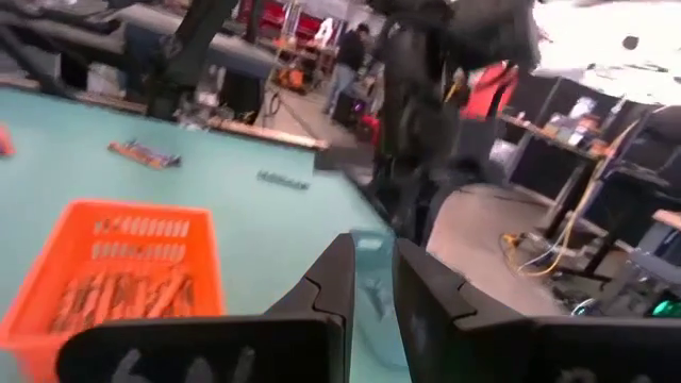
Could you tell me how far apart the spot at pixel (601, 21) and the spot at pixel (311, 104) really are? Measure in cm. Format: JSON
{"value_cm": 330.9}

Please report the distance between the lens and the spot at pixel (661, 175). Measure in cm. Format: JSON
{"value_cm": 228.3}

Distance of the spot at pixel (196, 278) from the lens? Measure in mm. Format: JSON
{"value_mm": 303}

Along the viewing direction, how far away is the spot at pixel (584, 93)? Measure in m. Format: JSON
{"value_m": 2.837}

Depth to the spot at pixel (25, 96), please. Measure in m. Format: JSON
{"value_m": 0.547}

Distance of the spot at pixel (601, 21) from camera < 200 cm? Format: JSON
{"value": false}

